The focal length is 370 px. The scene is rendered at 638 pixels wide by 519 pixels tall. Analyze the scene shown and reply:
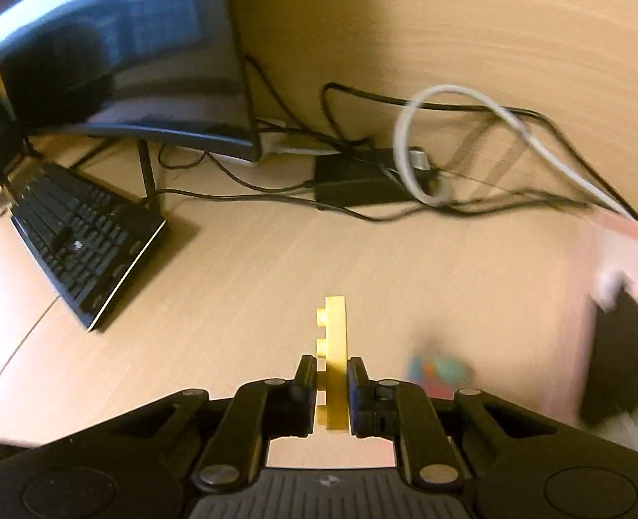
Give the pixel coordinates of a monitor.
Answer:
(115, 40)

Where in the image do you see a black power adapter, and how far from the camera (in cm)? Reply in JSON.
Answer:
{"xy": [360, 182], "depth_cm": 34.9}

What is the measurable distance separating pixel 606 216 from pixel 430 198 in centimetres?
16.0

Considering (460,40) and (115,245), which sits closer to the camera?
(460,40)

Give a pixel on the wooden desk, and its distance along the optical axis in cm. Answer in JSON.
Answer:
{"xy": [250, 269], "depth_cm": 33.5}

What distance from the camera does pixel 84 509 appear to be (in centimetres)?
3.9

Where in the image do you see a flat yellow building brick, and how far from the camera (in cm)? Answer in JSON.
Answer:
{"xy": [333, 339], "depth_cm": 12.6}

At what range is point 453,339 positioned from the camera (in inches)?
10.06

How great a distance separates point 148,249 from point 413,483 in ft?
1.268

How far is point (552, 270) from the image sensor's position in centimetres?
27.3

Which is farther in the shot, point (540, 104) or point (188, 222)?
point (188, 222)

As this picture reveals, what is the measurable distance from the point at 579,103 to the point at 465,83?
0.112 meters

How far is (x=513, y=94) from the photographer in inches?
11.38

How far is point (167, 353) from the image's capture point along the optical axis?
29.2 centimetres

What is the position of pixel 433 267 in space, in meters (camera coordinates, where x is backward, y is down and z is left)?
(-0.300, 0.006, -0.095)

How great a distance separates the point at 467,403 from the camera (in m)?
0.079

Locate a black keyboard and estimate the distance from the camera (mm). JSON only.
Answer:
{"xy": [81, 235], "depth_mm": 374}

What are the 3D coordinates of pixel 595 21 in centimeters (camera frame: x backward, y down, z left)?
(-19.1, -19.8, -21.8)

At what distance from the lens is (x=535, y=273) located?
27.6 cm

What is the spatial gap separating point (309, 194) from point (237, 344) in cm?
17.7

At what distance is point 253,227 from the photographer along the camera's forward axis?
37.0 cm

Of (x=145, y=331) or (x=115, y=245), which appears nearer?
(x=145, y=331)
